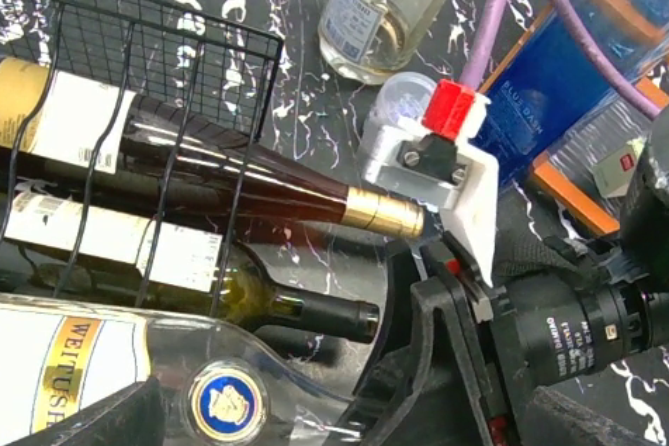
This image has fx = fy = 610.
Current distance from fingertips to the gold cap at (384, 214)? Looks like 31.8 cm.
